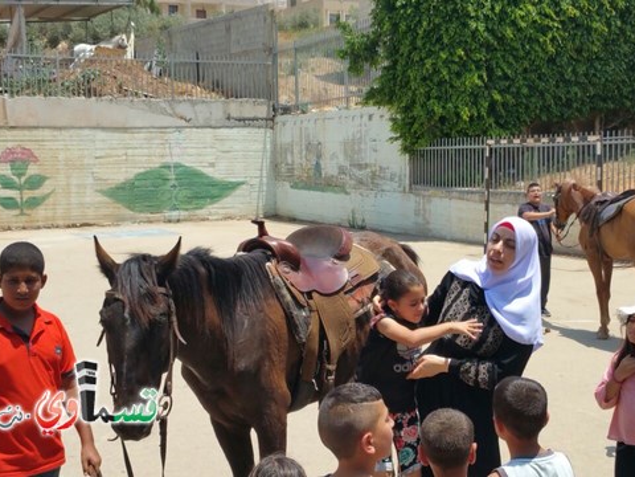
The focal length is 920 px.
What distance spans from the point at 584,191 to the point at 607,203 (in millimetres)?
617

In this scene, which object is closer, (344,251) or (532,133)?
(344,251)

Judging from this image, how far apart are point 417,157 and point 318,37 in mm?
6912

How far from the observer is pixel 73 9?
34.8 meters

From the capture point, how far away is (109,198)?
27486mm

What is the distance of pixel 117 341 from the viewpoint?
13.1 ft

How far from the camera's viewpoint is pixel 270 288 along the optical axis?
492 centimetres

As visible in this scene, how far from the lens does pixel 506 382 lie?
3.28 meters

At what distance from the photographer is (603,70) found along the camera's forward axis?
22.3 meters

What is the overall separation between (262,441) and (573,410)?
3494mm

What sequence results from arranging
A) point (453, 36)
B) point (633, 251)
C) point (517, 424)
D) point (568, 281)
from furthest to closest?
point (453, 36)
point (568, 281)
point (633, 251)
point (517, 424)

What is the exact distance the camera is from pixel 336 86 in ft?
89.0

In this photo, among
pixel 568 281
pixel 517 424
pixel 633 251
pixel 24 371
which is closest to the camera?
pixel 517 424

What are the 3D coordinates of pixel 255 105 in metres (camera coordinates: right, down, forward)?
(-1.94, -4.20, 29.07)

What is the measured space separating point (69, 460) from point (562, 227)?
722cm

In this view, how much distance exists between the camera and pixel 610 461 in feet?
19.5

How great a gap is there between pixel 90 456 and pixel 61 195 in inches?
946

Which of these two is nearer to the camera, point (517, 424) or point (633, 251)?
point (517, 424)

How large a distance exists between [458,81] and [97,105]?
11.7 metres

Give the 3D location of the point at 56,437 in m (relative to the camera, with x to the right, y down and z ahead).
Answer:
(-1.09, 0.83, 3.89)

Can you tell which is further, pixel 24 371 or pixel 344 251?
pixel 344 251

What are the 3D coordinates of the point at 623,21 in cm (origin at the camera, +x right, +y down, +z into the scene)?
(756, -534, 2233)

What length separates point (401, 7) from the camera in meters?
21.2
